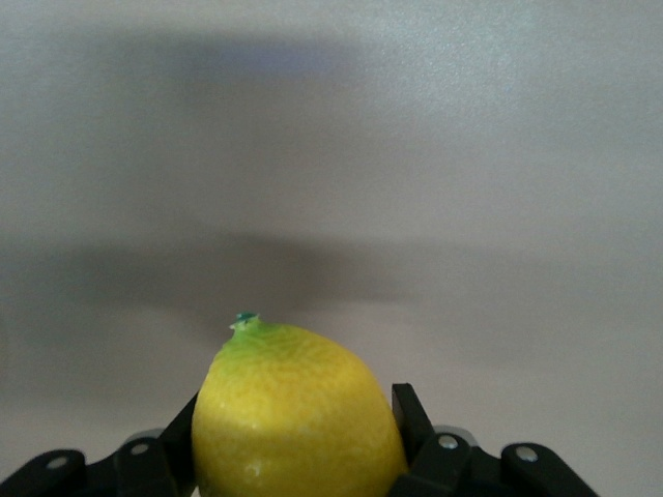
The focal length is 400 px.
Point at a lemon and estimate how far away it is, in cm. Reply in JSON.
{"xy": [293, 419], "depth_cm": 10.3}
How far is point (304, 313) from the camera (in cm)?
24.2
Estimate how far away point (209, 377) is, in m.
0.123
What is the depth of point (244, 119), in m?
0.197
